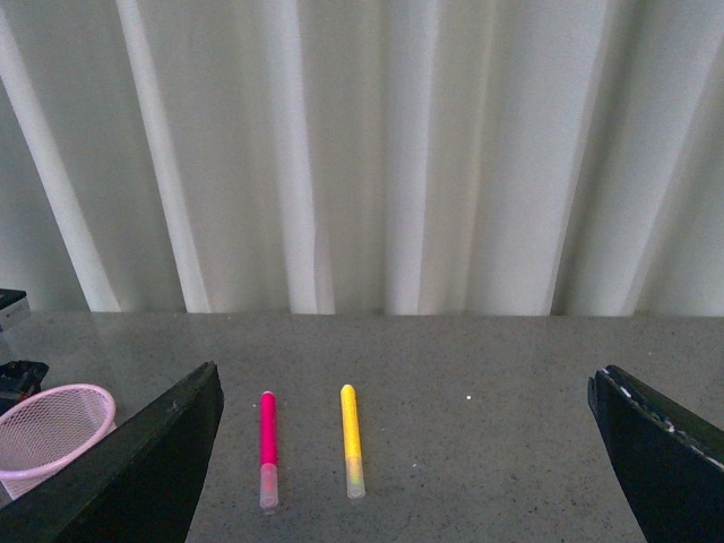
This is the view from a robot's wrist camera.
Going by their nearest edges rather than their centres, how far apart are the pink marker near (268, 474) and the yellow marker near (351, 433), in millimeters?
61
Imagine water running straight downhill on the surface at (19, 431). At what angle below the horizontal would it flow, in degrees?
77
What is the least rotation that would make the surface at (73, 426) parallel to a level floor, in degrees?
64
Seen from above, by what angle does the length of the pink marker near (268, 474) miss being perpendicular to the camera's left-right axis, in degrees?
10
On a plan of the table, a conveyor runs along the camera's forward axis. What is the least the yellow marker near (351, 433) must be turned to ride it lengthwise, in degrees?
4
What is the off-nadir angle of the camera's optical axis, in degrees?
63
